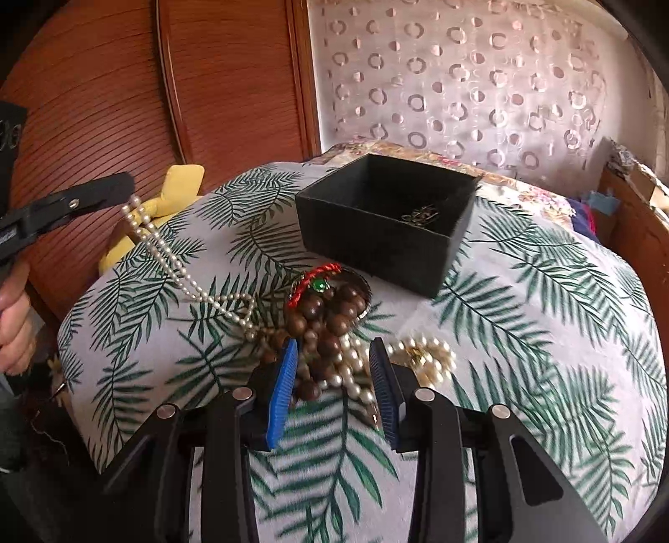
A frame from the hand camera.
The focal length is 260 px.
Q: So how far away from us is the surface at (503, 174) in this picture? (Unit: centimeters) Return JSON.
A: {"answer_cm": 155.3}
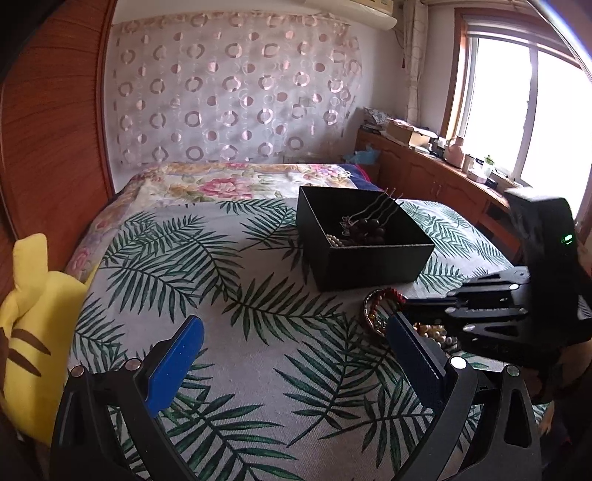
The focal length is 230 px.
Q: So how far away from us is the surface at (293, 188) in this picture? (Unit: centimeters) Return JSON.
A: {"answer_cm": 112.7}
